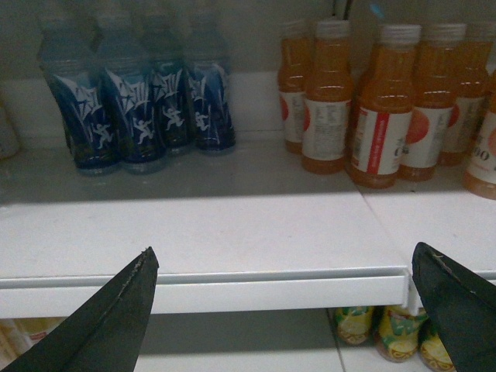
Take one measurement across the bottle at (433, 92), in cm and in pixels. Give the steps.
Actual size ≈ 19.5 cm
Edge pixels: (420, 180), (444, 23)
Size in pixels = √((444 - 420)² + (180 - 23)²) = 159 px
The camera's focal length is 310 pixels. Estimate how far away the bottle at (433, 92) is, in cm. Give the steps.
Distance = focal length × actual size / size in pixels = 310 × 19.5 / 159 = 38.0 cm
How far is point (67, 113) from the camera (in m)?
0.422
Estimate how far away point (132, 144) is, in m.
0.443
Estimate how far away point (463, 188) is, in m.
0.418
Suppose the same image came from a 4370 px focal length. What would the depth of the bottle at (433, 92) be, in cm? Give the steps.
Distance = focal length × actual size / size in pixels = 4370 × 19.5 / 159 = 535.9 cm
